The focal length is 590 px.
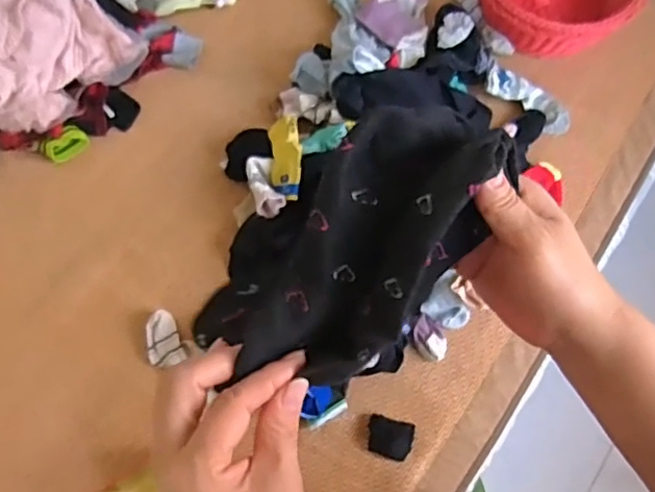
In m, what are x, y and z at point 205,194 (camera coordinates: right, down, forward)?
(-0.194, -0.079, 0.979)

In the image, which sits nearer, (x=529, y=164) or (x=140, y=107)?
(x=529, y=164)

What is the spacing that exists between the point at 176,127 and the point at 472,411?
65.7cm

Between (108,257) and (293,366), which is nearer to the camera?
(293,366)

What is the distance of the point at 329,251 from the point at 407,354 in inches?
22.58

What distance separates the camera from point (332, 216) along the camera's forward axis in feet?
1.030

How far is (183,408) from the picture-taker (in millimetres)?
300

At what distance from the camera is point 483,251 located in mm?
346

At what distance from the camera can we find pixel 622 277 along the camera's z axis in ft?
4.395

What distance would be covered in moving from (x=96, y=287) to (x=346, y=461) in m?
0.472

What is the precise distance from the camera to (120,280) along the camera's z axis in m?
0.946

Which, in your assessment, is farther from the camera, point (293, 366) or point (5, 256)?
point (5, 256)

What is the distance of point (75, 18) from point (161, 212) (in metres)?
0.330

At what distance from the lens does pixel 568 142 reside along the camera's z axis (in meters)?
0.953

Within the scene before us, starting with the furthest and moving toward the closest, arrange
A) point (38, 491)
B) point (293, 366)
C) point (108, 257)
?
point (108, 257), point (38, 491), point (293, 366)

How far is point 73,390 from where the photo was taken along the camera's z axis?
35.38 inches

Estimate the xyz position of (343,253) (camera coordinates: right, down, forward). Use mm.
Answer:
(9, 5, 317)

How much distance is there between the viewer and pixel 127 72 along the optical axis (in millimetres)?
1027

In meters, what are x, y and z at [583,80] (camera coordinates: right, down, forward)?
(0.424, -0.269, 0.971)

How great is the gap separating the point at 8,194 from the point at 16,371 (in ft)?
0.934

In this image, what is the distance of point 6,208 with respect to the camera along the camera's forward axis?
0.988 meters

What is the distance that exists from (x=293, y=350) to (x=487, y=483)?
113.1 centimetres

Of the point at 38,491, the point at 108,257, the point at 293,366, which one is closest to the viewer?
the point at 293,366
